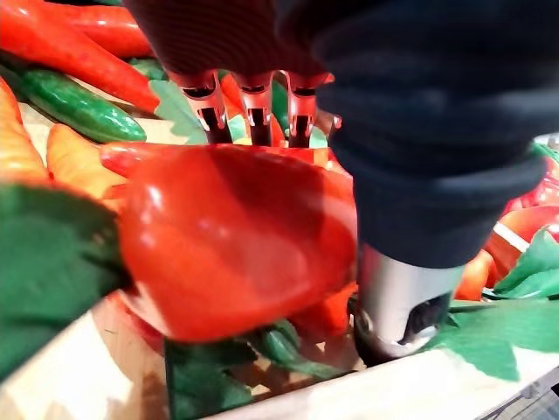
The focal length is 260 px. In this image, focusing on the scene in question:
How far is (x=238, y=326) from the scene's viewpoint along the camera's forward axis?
0.233 feet

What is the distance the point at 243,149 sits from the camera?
0.287ft

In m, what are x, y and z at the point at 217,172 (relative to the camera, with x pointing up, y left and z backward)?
(0.013, 0.019, -0.074)

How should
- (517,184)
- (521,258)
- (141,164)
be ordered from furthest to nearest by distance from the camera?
1. (521,258)
2. (141,164)
3. (517,184)

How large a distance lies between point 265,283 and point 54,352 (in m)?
0.085

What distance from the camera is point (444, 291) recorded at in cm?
7.1

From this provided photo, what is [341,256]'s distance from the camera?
7.8cm

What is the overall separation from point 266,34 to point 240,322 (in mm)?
79

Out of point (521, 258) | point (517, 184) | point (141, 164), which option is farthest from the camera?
point (521, 258)

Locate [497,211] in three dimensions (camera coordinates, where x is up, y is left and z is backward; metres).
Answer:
(0.001, -0.046, -0.058)

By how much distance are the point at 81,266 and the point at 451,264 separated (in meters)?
0.091

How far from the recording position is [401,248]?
0.216 feet

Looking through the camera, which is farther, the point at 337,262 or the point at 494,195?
the point at 337,262

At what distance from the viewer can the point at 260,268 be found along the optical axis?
0.233ft

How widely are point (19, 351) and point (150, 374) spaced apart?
0.054 m

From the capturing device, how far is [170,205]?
0.067m

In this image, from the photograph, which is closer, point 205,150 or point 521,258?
point 205,150

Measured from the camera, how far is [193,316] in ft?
0.223

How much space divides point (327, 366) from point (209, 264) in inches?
2.79

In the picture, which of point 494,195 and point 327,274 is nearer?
point 494,195

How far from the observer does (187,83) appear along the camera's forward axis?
0.331ft

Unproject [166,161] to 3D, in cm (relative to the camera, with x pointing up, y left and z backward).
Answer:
(1.5, 3.2, -7.0)
